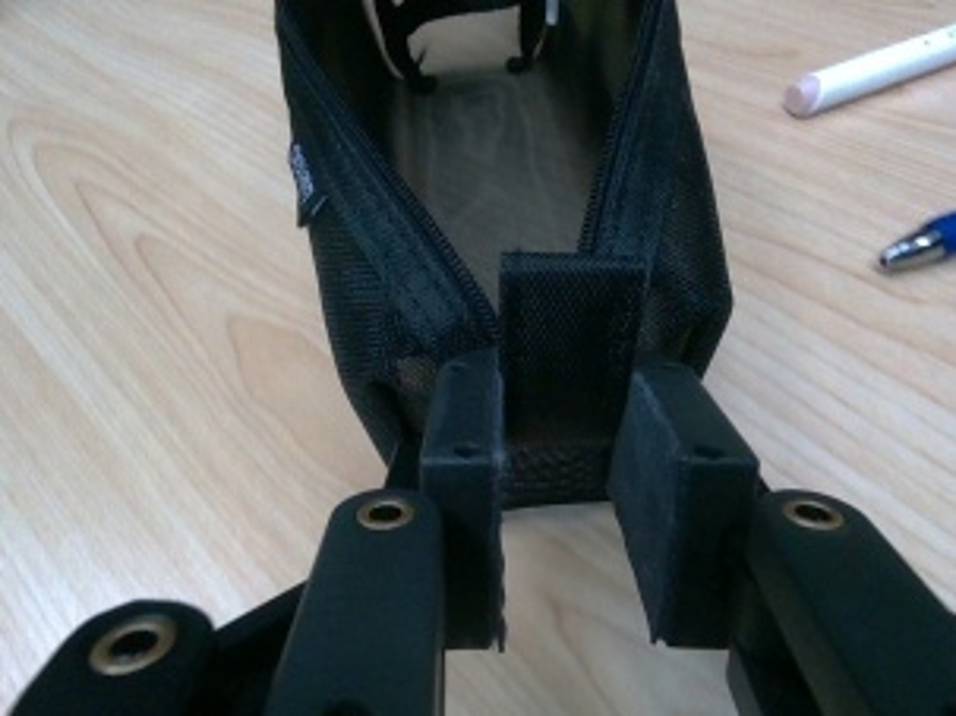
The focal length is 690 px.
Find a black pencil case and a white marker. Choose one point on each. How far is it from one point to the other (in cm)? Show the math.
Black pencil case: at (503, 175), depth ≈ 23.0 cm
White marker: at (916, 55), depth ≈ 23.8 cm
Difference across the image ≈ 15.2 cm
Depth difference = 23.8 − 23.0 = 0.8 cm
Total distance = √(difference across the image² + depth difference²) = √(15.2² + 0.8²) = 15.2 cm
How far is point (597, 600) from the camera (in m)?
0.145
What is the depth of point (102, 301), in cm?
21.6
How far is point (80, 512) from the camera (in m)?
0.170
